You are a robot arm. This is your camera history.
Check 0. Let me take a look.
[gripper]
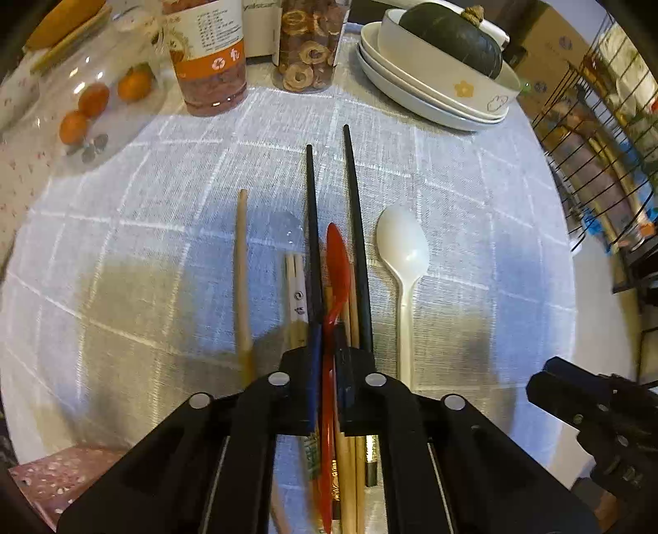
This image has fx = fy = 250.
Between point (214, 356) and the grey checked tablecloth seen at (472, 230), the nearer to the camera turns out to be point (214, 356).
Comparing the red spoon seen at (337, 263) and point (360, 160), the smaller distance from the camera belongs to the red spoon seen at (337, 263).
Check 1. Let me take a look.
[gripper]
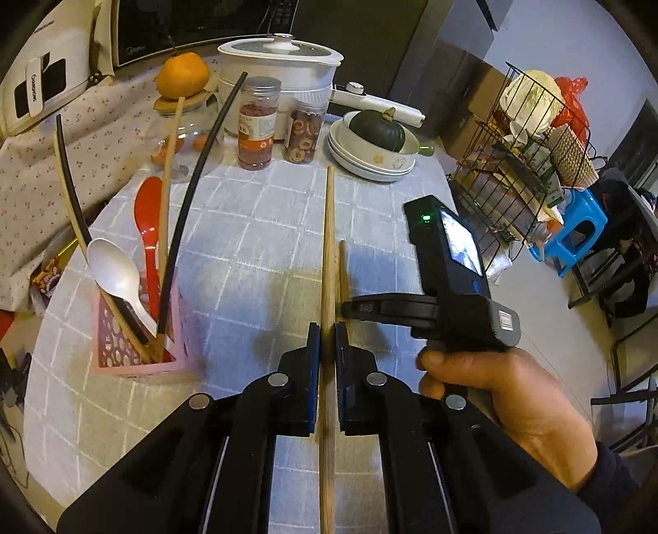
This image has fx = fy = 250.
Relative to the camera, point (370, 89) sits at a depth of 61 centimetres.
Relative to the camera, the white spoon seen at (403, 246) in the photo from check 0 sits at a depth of 16 centimetres.
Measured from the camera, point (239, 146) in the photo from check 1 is 35 centimetres away.
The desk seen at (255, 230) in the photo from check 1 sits 32 centimetres from the camera.
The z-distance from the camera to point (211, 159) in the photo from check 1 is 37 centimetres.
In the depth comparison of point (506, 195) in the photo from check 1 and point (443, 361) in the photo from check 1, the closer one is point (443, 361) in the photo from check 1.
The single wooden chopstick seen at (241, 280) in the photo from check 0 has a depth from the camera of 14 centimetres.
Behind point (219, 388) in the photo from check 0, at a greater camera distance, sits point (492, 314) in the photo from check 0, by 4 centimetres.
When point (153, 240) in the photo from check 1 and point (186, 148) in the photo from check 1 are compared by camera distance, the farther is point (186, 148) in the photo from check 1.
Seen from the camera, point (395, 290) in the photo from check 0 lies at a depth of 15 centimetres.
